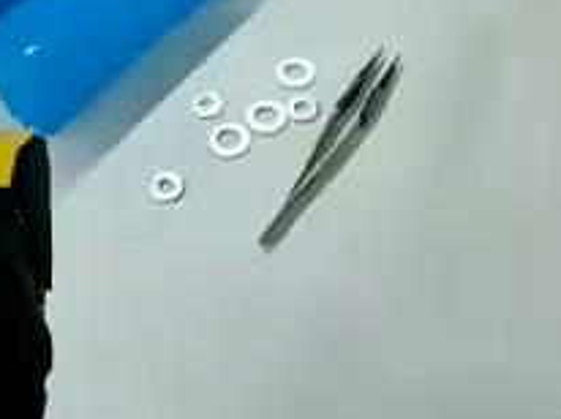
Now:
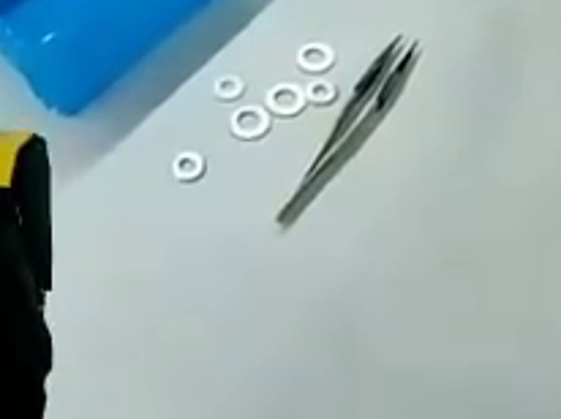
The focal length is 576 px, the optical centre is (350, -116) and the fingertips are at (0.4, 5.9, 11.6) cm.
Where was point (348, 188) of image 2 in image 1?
[332, 205]
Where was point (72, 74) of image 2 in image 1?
[50, 91]
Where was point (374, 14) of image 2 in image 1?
[354, 27]
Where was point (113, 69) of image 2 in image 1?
[92, 84]
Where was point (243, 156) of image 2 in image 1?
[224, 175]
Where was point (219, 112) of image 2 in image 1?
[198, 131]
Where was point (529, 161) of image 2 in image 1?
[515, 175]
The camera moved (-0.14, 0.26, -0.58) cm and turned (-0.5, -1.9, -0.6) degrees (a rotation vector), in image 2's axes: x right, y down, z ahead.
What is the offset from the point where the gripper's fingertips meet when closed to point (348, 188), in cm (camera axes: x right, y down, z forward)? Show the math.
Match in image 1: (332, 205)
Lens distortion: too large to triangulate
Depth by eye ≈ 21.9 cm
Right of the camera ≈ -0.1 cm
Down from the camera ≈ 12.9 cm
From the fingertips = (right, down, depth) - fingertips = (-0.1, 12.9, 21.9) - (0.4, 5.9, 11.6) = (-0.5, 7.0, 10.3) cm
Would closing now pinch that exact spot? no
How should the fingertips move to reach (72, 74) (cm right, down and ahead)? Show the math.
Match in image 1: (50, 91)
Lens distortion: too large to triangulate
Depth by eye ≈ 23.1 cm
Right of the camera ≈ -12.7 cm
Down from the camera ≈ 8.7 cm
From the fingertips = (right, down, depth) - fingertips = (-12.7, 8.7, 23.1) - (0.4, 5.9, 11.6) = (-13.1, 2.8, 11.5) cm
Would closing now pinch that exact spot? no
